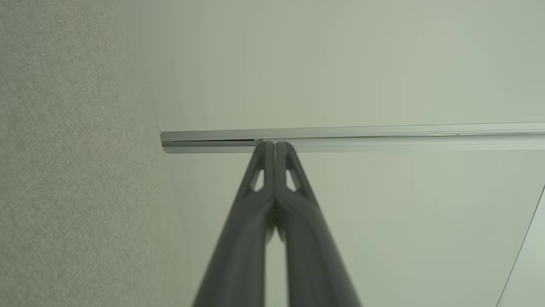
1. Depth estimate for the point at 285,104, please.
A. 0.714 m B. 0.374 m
A.
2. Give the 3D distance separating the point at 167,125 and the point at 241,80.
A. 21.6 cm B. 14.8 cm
A.
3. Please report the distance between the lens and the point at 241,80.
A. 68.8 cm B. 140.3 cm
A.
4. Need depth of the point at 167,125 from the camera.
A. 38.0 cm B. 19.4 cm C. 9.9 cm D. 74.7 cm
D.
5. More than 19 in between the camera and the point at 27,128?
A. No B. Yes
A.
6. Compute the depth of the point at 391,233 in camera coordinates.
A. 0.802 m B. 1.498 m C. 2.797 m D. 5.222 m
A.
